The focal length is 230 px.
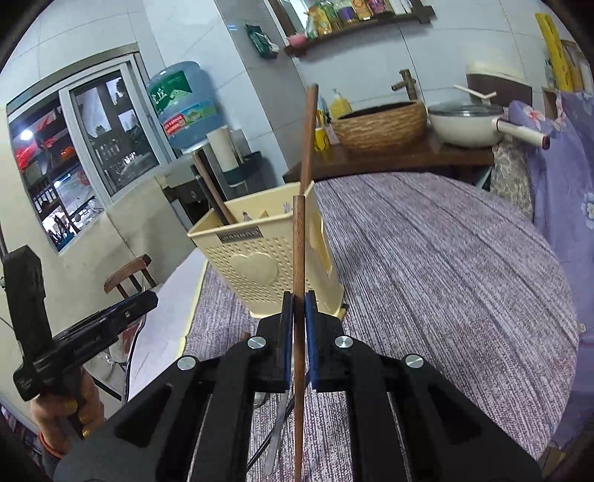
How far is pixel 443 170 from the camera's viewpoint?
0.598m

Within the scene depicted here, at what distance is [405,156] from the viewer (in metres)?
0.618

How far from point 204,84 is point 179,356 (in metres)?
0.996

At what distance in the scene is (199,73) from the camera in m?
0.727

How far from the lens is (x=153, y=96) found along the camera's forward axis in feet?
2.225

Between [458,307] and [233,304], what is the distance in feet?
1.071

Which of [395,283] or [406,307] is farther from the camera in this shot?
[395,283]

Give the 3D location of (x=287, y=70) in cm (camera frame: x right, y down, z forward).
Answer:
(-5.0, -84.8, 91.7)

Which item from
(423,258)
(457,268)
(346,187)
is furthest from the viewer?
(346,187)

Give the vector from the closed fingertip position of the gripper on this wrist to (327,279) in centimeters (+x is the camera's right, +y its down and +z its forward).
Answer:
(3.2, 0.7, 11.7)

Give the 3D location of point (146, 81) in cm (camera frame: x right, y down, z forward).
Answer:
(-78.8, -82.7, 77.2)

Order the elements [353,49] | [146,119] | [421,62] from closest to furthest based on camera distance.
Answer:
[421,62], [353,49], [146,119]

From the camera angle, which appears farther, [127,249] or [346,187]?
[127,249]

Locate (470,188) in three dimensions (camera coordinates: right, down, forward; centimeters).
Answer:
(36.0, -10.7, 36.6)

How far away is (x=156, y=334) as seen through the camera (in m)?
0.347

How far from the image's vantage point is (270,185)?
105.3 cm

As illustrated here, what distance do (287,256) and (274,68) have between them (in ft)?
3.378

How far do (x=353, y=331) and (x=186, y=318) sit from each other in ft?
0.968

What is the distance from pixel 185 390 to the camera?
0.054 meters

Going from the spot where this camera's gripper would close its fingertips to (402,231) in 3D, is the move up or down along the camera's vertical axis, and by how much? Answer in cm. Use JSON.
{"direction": "up", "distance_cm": 5.0}

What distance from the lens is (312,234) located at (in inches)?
8.34

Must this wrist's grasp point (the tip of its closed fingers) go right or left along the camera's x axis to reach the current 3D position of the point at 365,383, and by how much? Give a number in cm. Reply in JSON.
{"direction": "right", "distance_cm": 2.0}

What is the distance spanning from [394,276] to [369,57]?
104.9 centimetres

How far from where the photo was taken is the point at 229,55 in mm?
683

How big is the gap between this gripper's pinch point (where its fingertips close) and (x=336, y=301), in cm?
15.2

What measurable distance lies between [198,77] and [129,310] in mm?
988

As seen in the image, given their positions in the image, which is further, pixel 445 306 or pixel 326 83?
pixel 326 83
